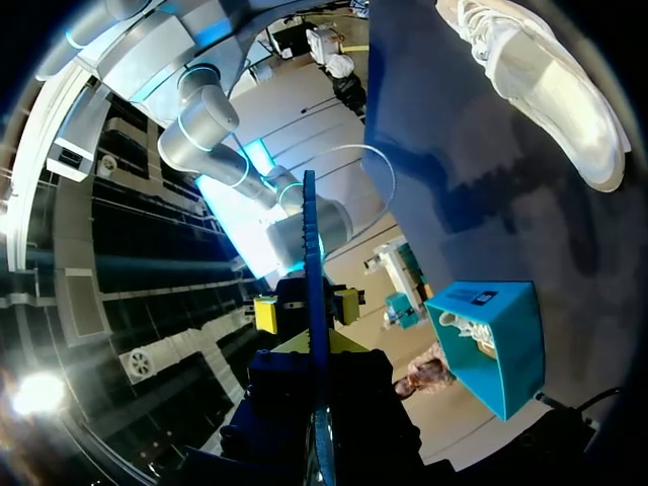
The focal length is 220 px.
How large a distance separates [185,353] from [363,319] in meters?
4.082

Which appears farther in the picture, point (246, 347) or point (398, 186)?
point (246, 347)

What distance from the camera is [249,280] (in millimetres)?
6571

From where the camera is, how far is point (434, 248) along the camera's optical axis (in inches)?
26.87

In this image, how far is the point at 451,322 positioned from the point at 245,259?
1.631 m

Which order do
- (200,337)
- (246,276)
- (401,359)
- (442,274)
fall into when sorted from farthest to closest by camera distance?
(246,276), (200,337), (401,359), (442,274)

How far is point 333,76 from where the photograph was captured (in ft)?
6.017

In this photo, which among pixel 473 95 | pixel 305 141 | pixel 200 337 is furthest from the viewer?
pixel 200 337

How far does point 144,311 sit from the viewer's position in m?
3.185

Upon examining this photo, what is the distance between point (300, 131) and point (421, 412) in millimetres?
3302

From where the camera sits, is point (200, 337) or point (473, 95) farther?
point (200, 337)

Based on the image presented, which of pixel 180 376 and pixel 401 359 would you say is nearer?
pixel 401 359

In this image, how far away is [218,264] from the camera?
5765mm

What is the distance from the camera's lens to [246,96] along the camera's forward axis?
2.151m

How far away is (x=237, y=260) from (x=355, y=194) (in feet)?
17.658

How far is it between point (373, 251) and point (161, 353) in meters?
4.529

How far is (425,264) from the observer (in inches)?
32.94

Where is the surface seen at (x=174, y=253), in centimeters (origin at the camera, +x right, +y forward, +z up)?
(-373.8, 451.2, -13.8)

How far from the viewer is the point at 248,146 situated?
151.3 centimetres

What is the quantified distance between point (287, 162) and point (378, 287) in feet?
5.524

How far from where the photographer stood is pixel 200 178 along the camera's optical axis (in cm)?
150.6

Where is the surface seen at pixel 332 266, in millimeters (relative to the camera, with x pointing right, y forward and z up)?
(112, 2253, -196)

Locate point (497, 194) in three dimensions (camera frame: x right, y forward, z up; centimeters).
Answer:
(32.4, 28.7, 9.8)
